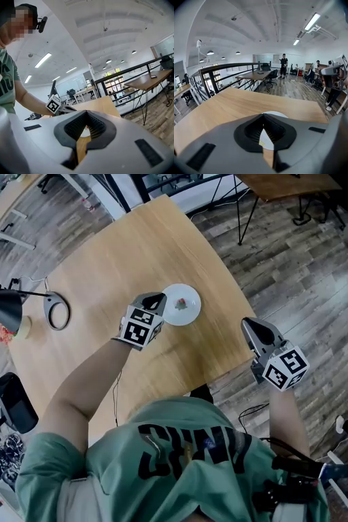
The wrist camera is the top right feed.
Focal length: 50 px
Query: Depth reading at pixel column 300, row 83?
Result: Roughly 255.7 cm
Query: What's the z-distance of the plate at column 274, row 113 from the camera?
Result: Roughly 21.3 cm
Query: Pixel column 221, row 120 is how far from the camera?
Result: Roughly 17.5 cm
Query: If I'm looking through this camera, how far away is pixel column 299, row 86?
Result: Roughly 231.9 cm
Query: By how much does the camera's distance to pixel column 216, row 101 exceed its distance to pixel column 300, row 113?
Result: Roughly 8.4 cm
